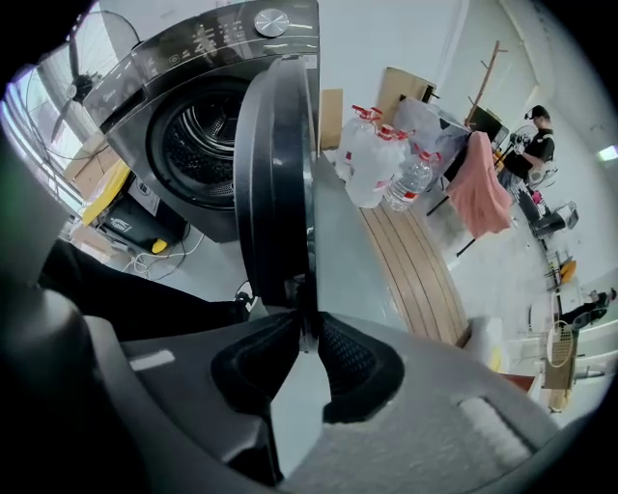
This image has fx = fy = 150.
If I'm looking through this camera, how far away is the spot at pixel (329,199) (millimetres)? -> Approximately 881mm.
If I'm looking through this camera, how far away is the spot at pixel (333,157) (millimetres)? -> Approximately 1067mm.
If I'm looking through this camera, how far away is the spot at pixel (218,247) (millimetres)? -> Approximately 755mm.
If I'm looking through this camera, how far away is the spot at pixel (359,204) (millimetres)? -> Approximately 947mm.
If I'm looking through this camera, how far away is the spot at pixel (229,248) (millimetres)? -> Approximately 758mm.
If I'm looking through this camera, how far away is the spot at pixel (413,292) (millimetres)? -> Approximately 749mm.
